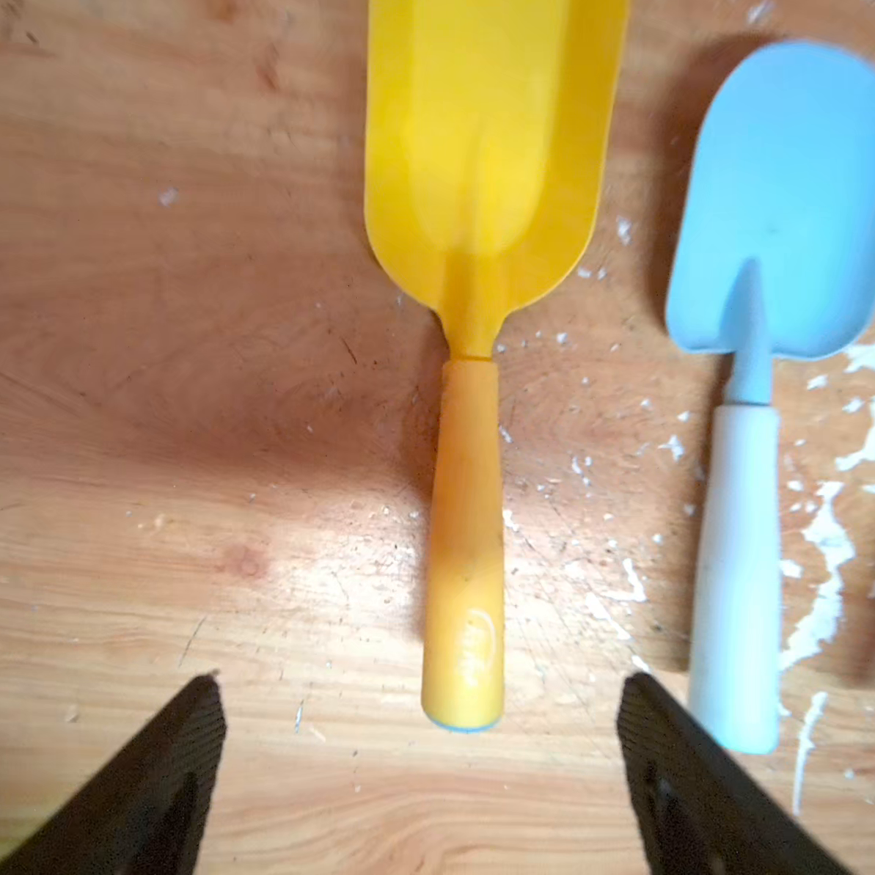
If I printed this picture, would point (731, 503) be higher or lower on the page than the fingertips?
higher
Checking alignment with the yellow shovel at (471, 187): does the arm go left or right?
right
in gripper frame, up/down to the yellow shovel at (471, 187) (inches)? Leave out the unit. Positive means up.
3.1
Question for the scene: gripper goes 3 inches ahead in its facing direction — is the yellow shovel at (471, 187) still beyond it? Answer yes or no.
yes
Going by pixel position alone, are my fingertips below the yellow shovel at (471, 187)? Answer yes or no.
yes
